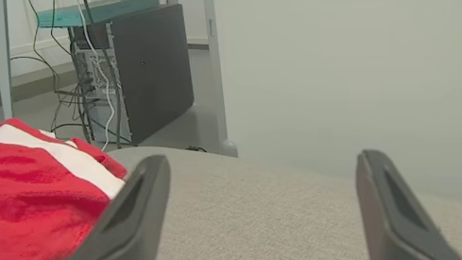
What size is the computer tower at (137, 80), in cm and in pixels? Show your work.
Physical span ≈ 45.2 cm
Edge pixels: (123, 15), (149, 135)
Span in pixels = sqrt((149 - 123)^2 + (135 - 15)^2) = 123 px
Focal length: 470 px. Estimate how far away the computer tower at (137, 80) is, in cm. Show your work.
Depth = focal length * physical span / span in pixels = 470 * 45.2 / 123 = 172.7 cm
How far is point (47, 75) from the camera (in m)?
2.617
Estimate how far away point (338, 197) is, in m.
0.488
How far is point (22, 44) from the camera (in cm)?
259.0
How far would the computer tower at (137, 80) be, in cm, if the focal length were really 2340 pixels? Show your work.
Depth = focal length * physical span / span in pixels = 2340 * 45.2 / 123 = 859.9 cm
